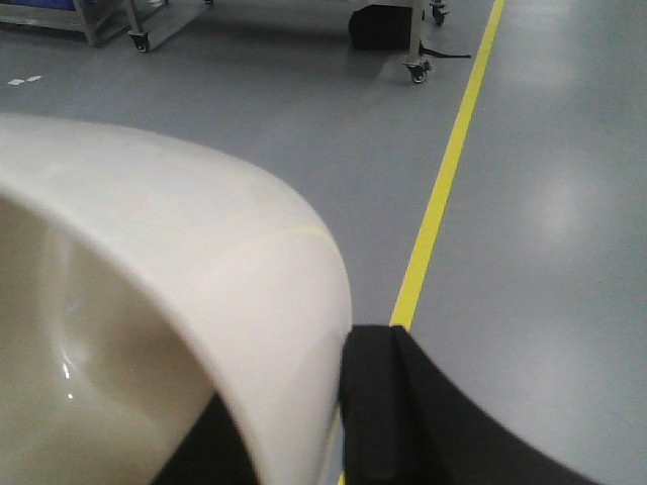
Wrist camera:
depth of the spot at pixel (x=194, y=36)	261 cm
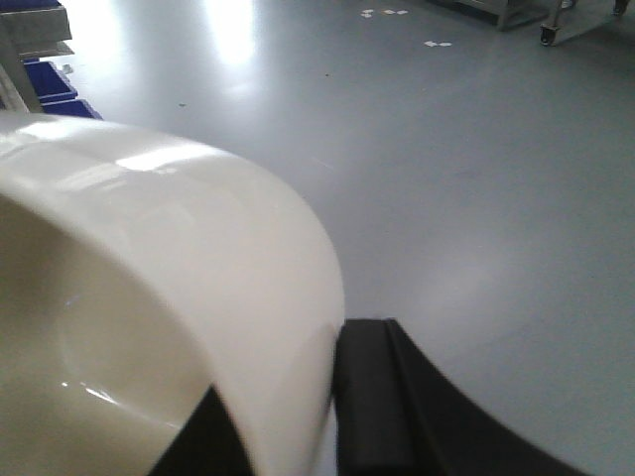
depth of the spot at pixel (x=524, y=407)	113 cm
